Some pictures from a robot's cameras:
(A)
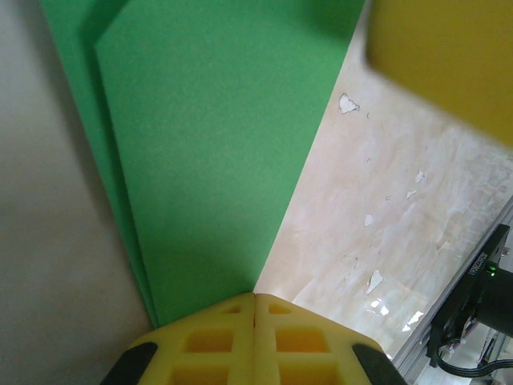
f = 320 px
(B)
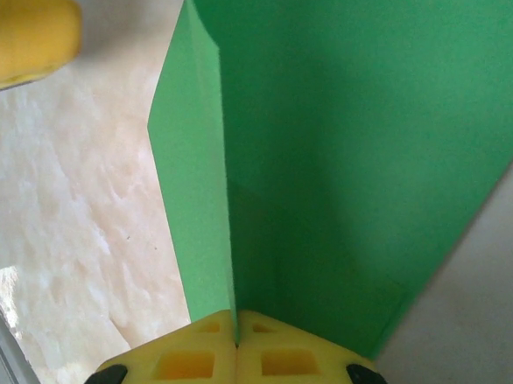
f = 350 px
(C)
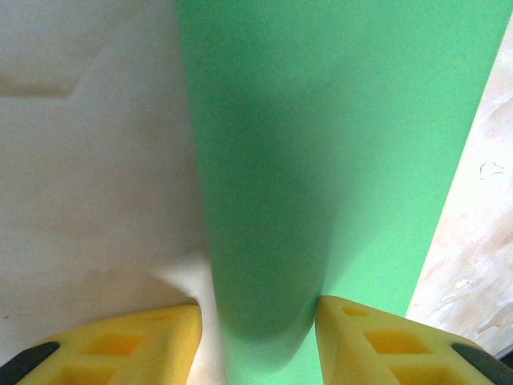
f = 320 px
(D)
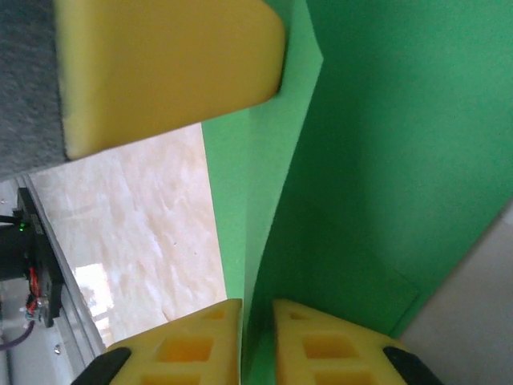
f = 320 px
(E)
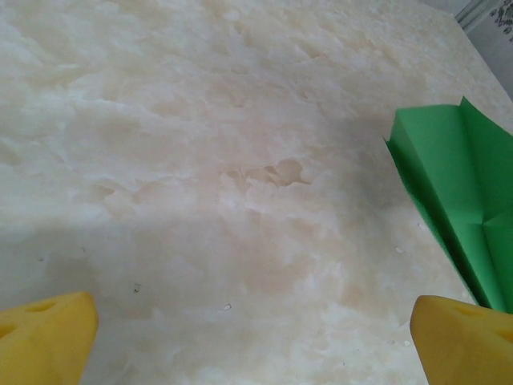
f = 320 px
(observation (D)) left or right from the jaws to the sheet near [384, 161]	Right
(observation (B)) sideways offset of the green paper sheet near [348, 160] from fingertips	Right 26 mm
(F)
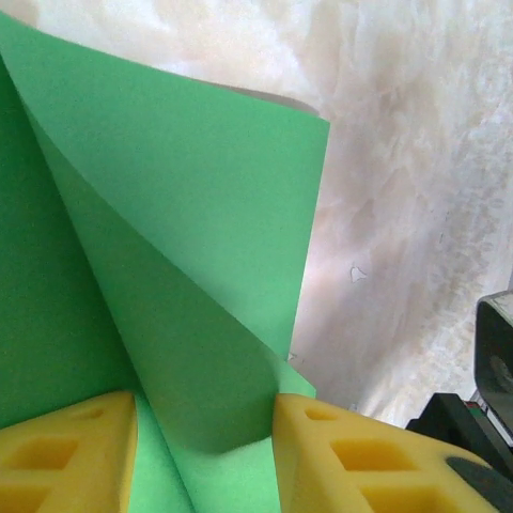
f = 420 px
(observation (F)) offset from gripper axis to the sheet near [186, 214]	Left 4 mm; up 40 mm
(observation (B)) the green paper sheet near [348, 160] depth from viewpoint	79 mm
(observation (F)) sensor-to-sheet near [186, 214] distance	94 mm
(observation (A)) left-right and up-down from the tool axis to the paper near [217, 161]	Left 8 mm; up 49 mm
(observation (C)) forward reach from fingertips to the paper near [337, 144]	5 mm
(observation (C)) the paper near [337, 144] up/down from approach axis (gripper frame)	Up 49 mm
